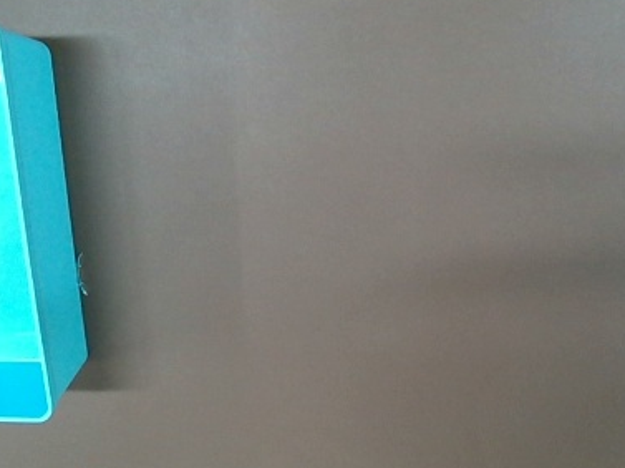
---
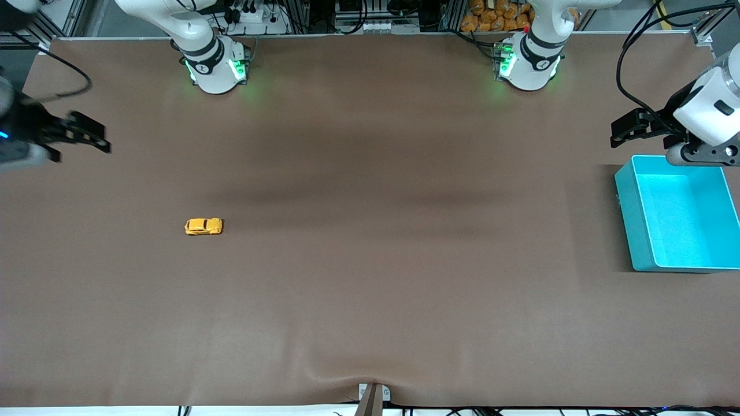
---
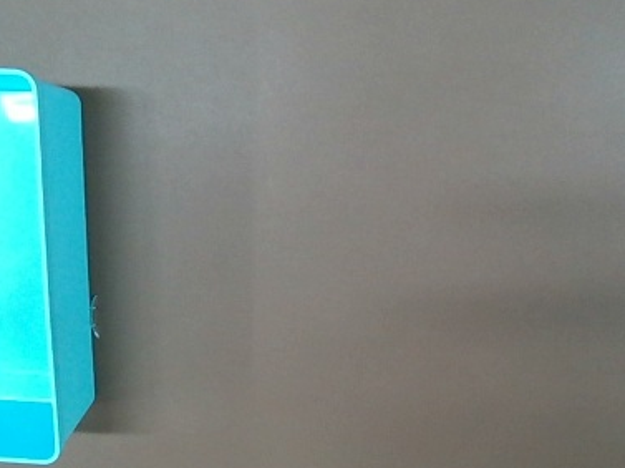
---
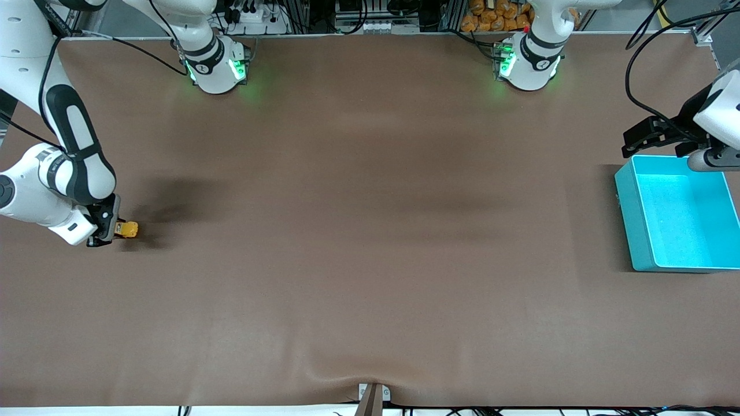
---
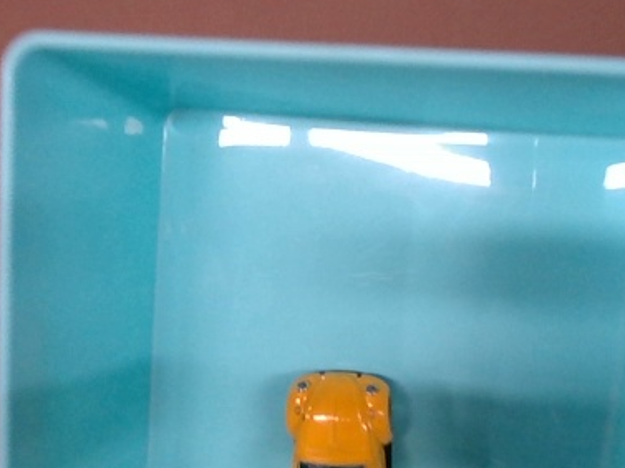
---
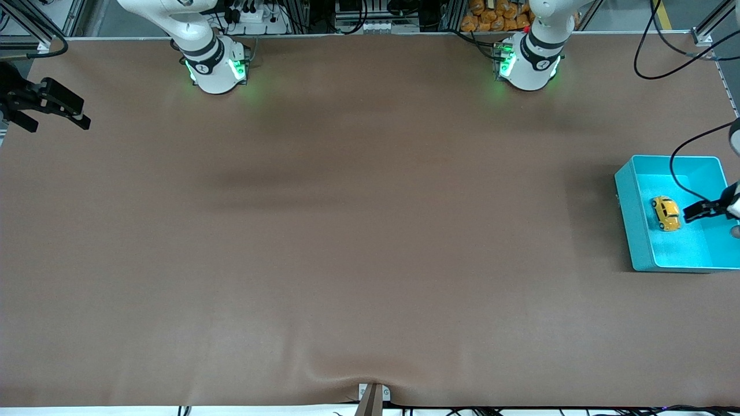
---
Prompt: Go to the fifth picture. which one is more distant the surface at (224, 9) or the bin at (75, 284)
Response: The surface at (224, 9)

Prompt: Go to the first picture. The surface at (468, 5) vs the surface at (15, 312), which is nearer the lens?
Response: The surface at (468, 5)

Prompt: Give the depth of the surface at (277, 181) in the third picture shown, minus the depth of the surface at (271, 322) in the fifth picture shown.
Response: 280 mm

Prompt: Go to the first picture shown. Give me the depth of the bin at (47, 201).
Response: About 555 mm

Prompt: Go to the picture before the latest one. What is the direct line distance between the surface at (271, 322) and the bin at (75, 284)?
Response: About 93 mm

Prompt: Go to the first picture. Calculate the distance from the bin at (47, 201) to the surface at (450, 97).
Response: About 355 mm

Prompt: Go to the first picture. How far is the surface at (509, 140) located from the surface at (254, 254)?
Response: About 253 mm

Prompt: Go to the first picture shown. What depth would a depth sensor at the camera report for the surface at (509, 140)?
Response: About 565 mm

